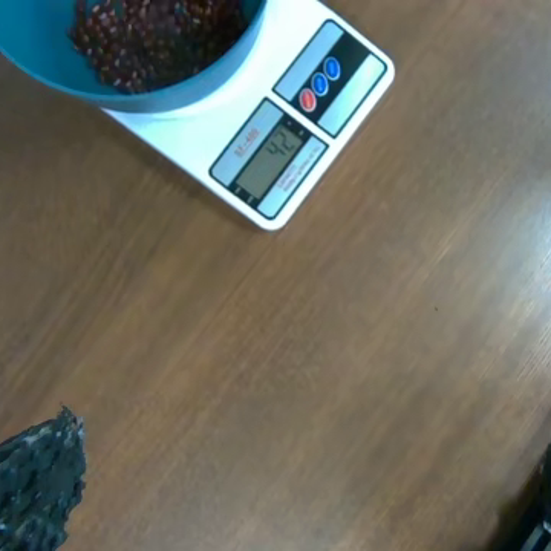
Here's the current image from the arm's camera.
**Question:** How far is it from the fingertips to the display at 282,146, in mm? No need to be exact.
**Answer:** 281 millimetres

